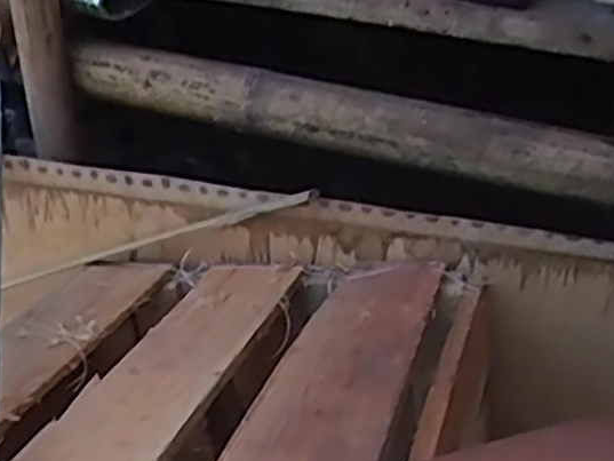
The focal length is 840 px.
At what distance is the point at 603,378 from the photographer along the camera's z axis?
2.288ft

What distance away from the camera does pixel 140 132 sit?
1.575m

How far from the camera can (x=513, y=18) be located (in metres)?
0.715

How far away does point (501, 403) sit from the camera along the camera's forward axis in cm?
71.1

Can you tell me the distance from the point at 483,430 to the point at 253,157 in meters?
0.857

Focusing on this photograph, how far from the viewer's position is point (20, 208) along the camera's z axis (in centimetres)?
82.6

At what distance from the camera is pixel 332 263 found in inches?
29.46

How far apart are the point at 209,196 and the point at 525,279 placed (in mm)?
282

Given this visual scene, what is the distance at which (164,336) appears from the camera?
2.063 feet

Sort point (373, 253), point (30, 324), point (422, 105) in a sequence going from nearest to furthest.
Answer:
1. point (30, 324)
2. point (373, 253)
3. point (422, 105)

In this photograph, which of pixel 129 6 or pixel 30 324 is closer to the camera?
pixel 30 324

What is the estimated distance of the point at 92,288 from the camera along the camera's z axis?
717 millimetres

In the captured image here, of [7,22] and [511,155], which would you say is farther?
[7,22]

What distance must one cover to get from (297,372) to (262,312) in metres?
0.103

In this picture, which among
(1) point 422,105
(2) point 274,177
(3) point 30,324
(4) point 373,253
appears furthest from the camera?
(2) point 274,177

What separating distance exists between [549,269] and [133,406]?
1.145ft

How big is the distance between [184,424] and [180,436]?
1.0 centimetres

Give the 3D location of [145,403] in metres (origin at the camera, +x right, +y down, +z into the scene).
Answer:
(-0.104, 0.111, 0.536)

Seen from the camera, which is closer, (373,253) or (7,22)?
(373,253)

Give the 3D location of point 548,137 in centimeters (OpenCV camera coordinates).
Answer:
(22.3, -8.6, 77.5)

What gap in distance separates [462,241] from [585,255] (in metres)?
0.097

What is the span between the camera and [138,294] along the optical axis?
0.715m

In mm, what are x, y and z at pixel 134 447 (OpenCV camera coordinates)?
(-101, 127, 488)
